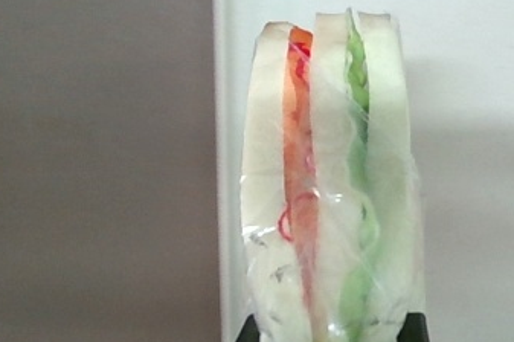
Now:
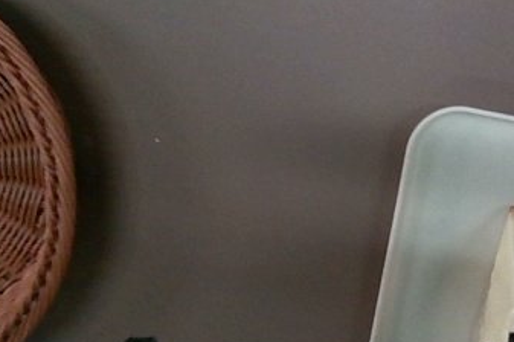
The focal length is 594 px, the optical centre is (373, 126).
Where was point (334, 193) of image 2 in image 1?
[143, 67]
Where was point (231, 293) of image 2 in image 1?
[41, 220]
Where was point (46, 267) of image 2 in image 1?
out of view
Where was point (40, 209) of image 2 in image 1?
out of view
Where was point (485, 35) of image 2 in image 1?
out of view
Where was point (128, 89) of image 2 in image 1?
out of view
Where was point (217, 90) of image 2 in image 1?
out of view
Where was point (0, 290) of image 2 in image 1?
out of view
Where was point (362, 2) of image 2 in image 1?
out of view
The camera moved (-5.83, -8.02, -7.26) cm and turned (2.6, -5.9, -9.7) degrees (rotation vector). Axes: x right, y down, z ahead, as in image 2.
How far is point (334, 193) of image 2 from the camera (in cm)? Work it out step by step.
Match in image 1: (143, 67)
Lens distortion: small
Without the rotation = (143, 67) rotated by (-2.6, 5.9, 9.7) degrees = (222, 64)
Parallax in y = 64 − 193 = -129 px
Pixels from centre = 64 − 126 = -62 px
Depth = (focal length × move down − pixels from centre × move ahead) ÷ parallax = (594 × (-8.02) − (-62) × (-7.26)) ÷ (-129) = (-4763.88 − 450.12) ÷ (-129) = -5214 ÷ (-129) = 40.4 cm
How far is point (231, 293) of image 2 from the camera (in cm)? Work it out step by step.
Match in image 1: (41, 220)
Lens distortion: small
Without the rotation = (41, 220) rotated by (-2.6, 5.9, 9.7) degrees = (103, 192)
Parallax in x = 103 − 231 = -128 px
Pixels from centre = 103 − 373 = -270 px
Depth = (focal length × move right − pixels from centre × move ahead) ÷ parallax = (594 × (-5.83) − (-270) × (-7.26)) ÷ (-128) = (-3463.02 − 1960.2) ÷ (-128) = -5423.22 ÷ (-128) = 42.4 cm
